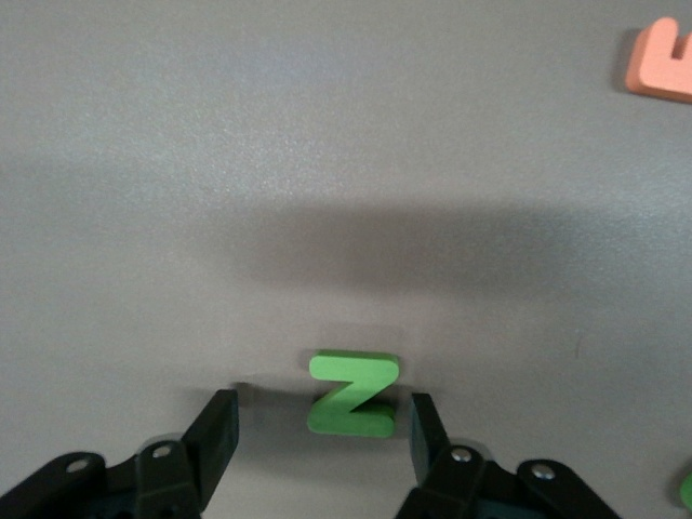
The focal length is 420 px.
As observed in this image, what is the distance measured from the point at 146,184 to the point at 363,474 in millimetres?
135

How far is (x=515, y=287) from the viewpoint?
0.15m

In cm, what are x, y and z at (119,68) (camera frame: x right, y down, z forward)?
(-7.9, -6.7, 14.3)

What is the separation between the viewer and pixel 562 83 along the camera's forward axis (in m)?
0.14

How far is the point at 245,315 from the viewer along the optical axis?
0.15m

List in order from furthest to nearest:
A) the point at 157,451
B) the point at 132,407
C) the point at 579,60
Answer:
1. the point at 132,407
2. the point at 579,60
3. the point at 157,451

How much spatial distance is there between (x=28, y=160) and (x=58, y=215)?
0.02 meters

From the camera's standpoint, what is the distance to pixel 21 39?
143mm

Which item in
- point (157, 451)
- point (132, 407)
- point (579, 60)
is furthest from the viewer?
point (132, 407)

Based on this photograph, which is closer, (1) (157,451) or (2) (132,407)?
(1) (157,451)

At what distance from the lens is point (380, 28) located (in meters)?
0.14

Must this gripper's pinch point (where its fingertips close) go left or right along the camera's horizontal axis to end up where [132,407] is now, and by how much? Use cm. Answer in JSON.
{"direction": "left", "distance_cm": 7.3}

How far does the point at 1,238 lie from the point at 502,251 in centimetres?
18.2

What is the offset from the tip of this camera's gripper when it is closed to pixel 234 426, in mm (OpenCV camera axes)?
(-32, -3, -12)

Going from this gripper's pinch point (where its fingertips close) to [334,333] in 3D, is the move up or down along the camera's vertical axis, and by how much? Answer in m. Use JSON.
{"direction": "up", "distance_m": 0.037}

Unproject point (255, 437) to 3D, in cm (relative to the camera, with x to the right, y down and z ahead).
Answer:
(-3.6, 6.6, 16.0)

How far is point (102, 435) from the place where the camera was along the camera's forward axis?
16.2cm

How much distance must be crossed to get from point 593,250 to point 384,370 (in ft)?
0.28

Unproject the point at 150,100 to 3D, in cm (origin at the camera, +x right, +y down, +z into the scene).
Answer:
(-6.9, -5.7, 14.4)

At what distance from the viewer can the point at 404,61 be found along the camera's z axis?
140mm

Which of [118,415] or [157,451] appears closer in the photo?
[157,451]

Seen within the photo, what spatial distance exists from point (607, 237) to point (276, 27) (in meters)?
0.13

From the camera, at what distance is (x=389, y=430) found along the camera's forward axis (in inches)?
5.90

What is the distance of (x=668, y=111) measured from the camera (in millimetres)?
139

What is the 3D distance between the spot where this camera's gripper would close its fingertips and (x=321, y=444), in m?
0.008

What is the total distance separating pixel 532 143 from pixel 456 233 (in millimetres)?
39

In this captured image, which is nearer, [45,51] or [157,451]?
[157,451]
